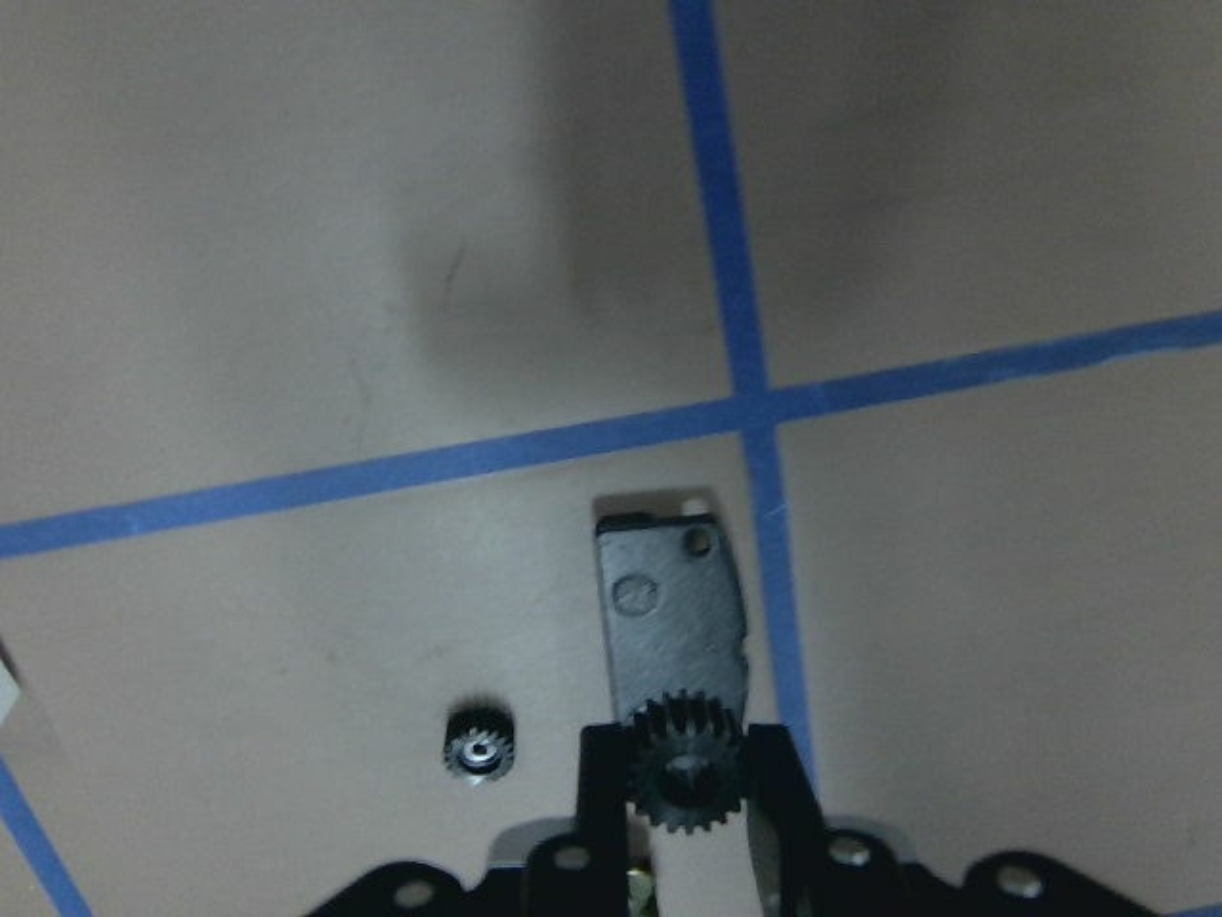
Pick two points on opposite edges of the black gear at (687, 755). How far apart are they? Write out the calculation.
Actual span ≈ 2.4 cm
Opposite edges: (687, 696), (687, 831)
Apparent span = 831 − 696 = 135 px
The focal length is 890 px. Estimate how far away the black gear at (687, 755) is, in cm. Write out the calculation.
Distance = focal length × actual span ÷ apparent span = 890 × 2.4 ÷ 135 = 15.8 cm
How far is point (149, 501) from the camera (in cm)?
23.6
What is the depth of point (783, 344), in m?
0.235
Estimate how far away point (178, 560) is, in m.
0.243
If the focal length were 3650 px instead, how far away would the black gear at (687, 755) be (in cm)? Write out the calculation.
Distance = focal length × actual span ÷ apparent span = 3650 × 2.4 ÷ 135 = 64.9 cm
